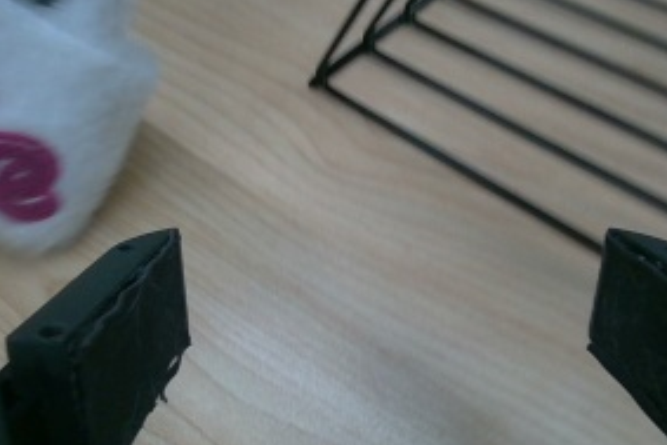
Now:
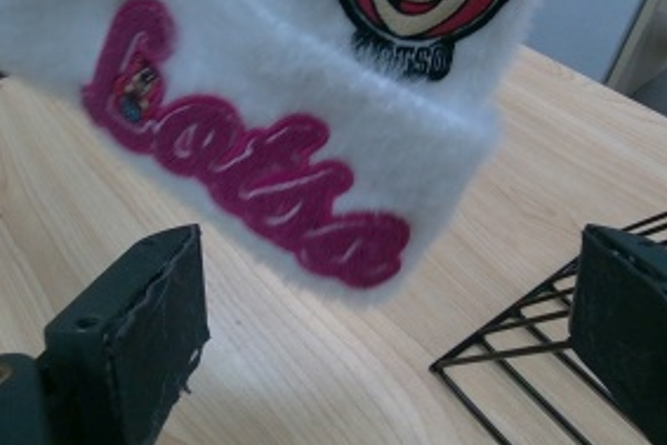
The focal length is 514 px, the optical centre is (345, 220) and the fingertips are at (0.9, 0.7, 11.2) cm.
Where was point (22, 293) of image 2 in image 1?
out of view
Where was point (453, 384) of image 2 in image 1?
[342, 94]
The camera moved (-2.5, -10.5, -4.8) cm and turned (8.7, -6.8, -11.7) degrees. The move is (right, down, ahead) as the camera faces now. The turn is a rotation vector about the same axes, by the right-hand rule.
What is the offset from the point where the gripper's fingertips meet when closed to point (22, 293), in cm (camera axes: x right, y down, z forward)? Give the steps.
Same point in image 1: out of view, so can't triangulate
Depth by eye ≈ 29.2 cm
Right of the camera ≈ -18.5 cm
Down from the camera ≈ 4.2 cm
From the fingertips = (right, down, depth) - fingertips = (-18.5, 4.2, 29.2) - (0.9, 0.7, 11.2) = (-19.4, 3.5, 18.0) cm
Between the fingers? no
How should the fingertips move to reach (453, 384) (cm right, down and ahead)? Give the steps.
Same point in image 1: (342, 94)
Lens distortion: small
Without the rotation = (342, 94) rotated by (-8.7, 6.8, 11.7) degrees = (420, 181)
Parallax in y = 181 - 384 = -203 px
Pixels from centre = 181 - 220 = -39 px
Depth = (focal length * move down - pixels from centre * move ahead) / parallax = (514 * (-10.5) - (-39) * (-4.8)) / (-203) = (-5397 - 187.2) / (-203) = -5584.2 / (-203) = 27.5 cm
Right of the camera = (x - centre x) * depth / focal length = (453 - 345) * 27.5 / 514 = 5.8 cm
Down from the camera = (y - centre y) * depth / focal length = (384 - 220) * 27.5 / 514 = 8.8 cm
From the fingertips = (right, down, depth) - fingertips = (5.8, 8.8, 27.5) - (0.9, 0.7, 11.2) = (4.9, 8.1, 16.3) cm
Between the fingers? no
